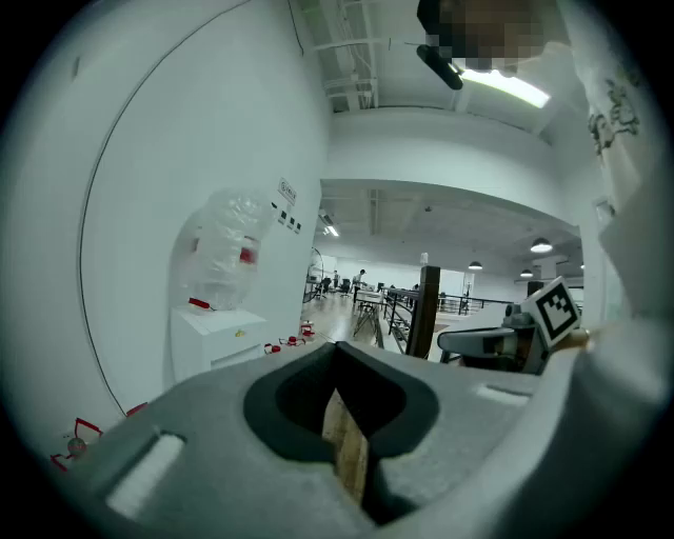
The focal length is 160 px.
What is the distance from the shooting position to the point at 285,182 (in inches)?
42.98

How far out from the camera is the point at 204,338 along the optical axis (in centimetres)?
36.0

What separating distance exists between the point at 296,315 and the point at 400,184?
1.794 meters

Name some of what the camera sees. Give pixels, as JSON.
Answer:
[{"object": "strip light", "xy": [511, 87]}]

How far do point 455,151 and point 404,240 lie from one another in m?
3.200

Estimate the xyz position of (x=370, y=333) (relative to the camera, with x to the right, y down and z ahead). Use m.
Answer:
(0.694, 1.392, 3.096)

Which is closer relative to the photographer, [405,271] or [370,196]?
[370,196]

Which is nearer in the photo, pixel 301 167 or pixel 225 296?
pixel 225 296

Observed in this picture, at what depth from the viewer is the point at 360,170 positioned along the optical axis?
63.12 inches

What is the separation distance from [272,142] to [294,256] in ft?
2.997

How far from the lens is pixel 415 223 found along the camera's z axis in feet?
13.410

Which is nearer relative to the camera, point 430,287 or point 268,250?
point 268,250

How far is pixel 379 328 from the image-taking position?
3150mm

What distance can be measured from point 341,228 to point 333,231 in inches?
11.46

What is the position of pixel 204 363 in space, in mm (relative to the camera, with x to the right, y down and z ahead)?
(-399, 296, 351)

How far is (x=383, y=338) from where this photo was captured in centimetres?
270.7

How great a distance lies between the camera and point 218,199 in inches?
18.03

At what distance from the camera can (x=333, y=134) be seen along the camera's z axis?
1744mm
